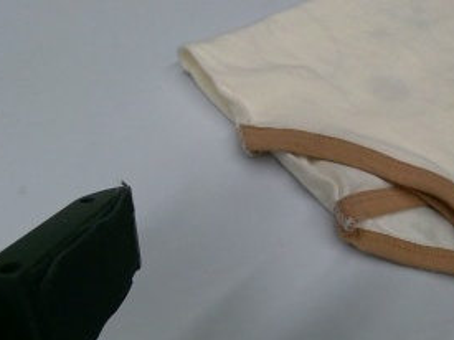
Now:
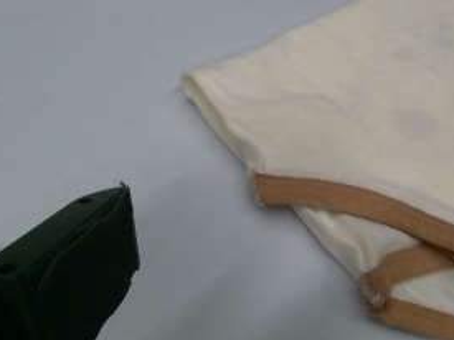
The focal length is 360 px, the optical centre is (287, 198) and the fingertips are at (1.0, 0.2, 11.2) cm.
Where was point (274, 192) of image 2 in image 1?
[258, 139]
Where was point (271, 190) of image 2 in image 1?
[256, 138]
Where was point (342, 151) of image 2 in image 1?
[321, 109]
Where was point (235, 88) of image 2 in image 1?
[225, 58]
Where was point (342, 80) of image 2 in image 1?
[322, 53]
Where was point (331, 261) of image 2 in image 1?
[310, 199]
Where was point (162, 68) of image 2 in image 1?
[157, 49]
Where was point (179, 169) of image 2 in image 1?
[175, 127]
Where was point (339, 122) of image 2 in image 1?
[318, 87]
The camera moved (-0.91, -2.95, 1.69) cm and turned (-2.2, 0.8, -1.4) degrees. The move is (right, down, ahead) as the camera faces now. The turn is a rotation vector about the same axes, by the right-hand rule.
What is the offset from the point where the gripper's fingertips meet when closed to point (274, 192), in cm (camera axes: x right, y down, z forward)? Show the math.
Match in image 1: (258, 139)
Lens distortion: small
Corrected for the turn = (258, 139) rotated by (2.2, -0.8, 1.4) degrees = (254, 124)
Disparity in y = 124 − 192 = -68 px
Pixels from centre = 124 − 198 = -74 px
Depth = (focal length × move down − pixels from centre × move ahead) / disparity = (360 × (-2.95) − (-74) × 1.69) / (-68) = (-1062 − (-125.06)) / (-68) = -936.94 / (-68) = 13.8 cm
Right of the camera = (x − centre x) × depth / focal length = (274 − 287) × 13.8 / 360 = -0.5 cm
Down from the camera = (y − centre y) × depth / focal length = (192 − 198) × 13.8 / 360 = -0.2 cm
Offset = (right, down, depth) − fingertips = (-0.5, -0.2, 13.8) − (1.0, 0.2, 11.2) = (-1.5, -0.4, 2.6) cm
Would the fingertips close on that exact spot? no
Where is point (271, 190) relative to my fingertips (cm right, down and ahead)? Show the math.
Match in image 1: (256, 138)
Lens distortion: small
Corrected for the turn = (256, 138) rotated by (2.2, -0.8, 1.4) degrees = (252, 123)
Disparity in y = 123 − 190 = -67 px
Pixels from centre = 123 − 198 = -75 px
Depth = (focal length × move down − pixels from centre × move ahead) / disparity = (360 × (-2.95) − (-75) × 1.69) / (-67) = (-1062 − (-126.75)) / (-67) = -935.25 / (-67) = 14.0 cm
Right of the camera = (x − centre x) × depth / focal length = (271 − 287) × 14.0 / 360 = -0.6 cm
Down from the camera = (y − centre y) × depth / focal length = (190 − 198) × 14.0 / 360 = -0.3 cm
Offset = (right, down, depth) − fingertips = (-0.6, -0.3, 14.0) − (1.0, 0.2, 11.2) = (-1.6, -0.5, 2.8) cm
Would the fingertips close on that exact spot? no
